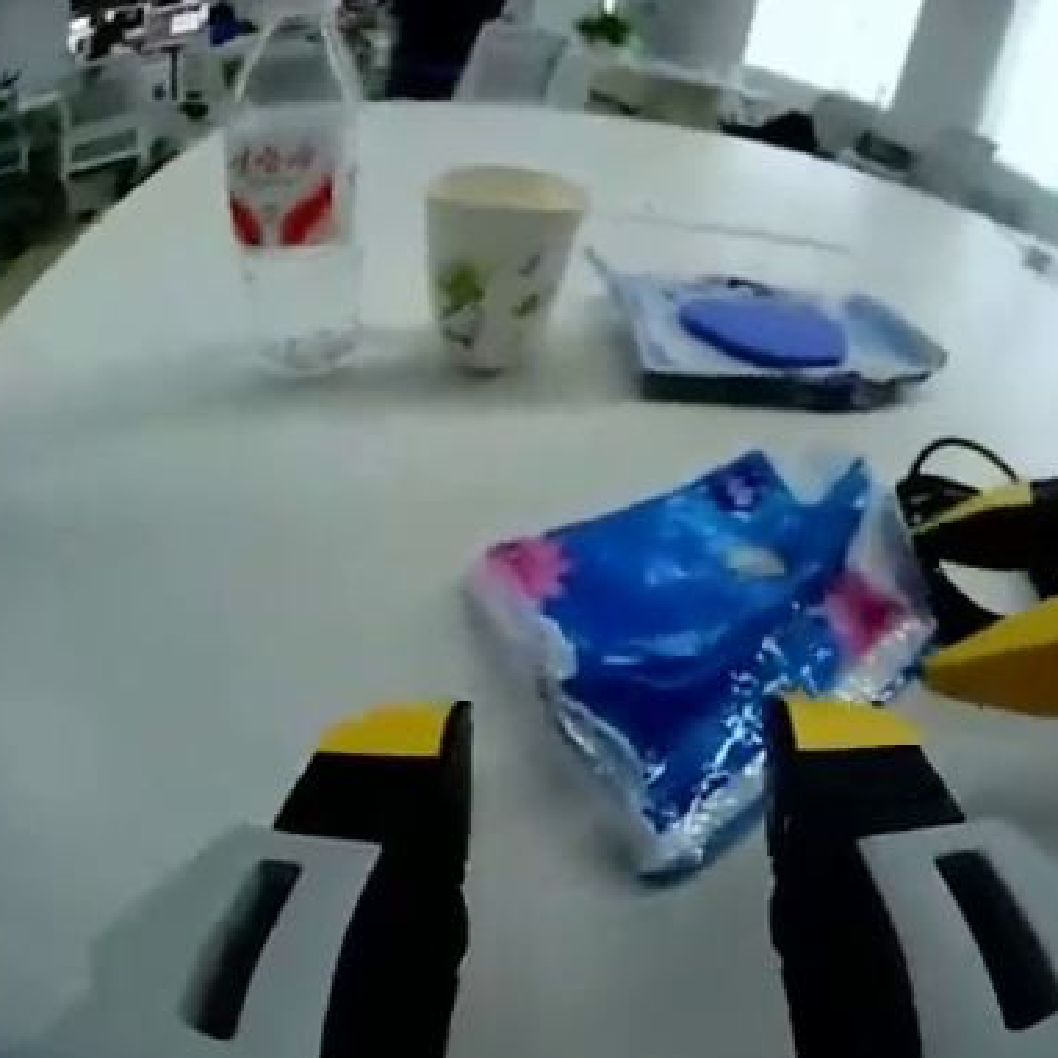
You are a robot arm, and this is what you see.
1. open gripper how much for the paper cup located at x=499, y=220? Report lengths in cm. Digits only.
5.6
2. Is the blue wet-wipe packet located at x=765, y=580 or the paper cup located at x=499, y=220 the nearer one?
blue wet-wipe packet
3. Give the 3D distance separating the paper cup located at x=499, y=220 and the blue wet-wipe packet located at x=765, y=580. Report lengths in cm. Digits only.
16.0
